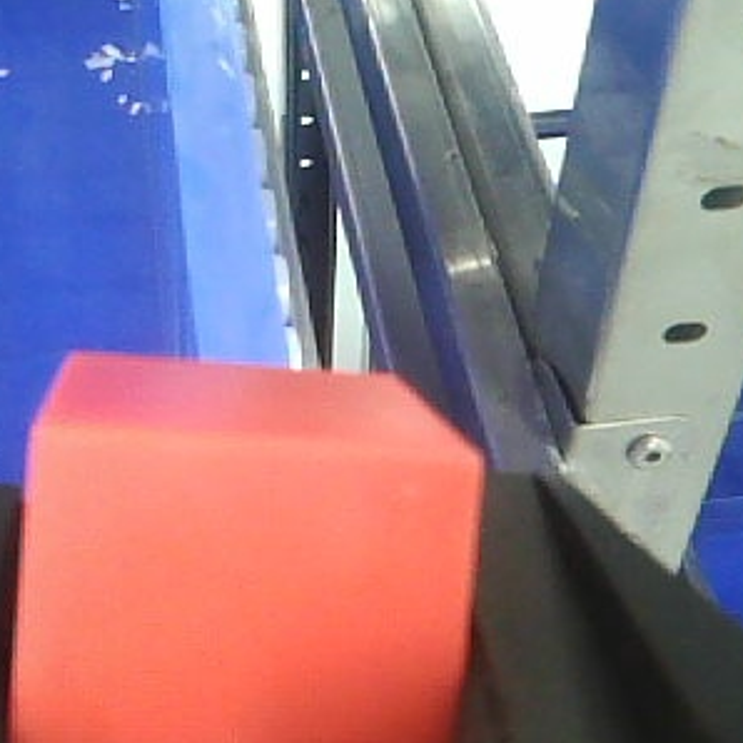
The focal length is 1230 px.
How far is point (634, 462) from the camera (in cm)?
39.2
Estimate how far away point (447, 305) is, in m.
0.437
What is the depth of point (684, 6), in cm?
27.1
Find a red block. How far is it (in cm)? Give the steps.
Pixel: (253, 537)
Edges: (18, 606), (468, 637)
Size in pixels = sqrt((468 - 18)**2 + (637 - 606)**2) = 451 px
True size ~ 3.3 cm
Distance = focal length * true size / size in pixels = 1230 * 3.3 / 451 = 9.0 cm
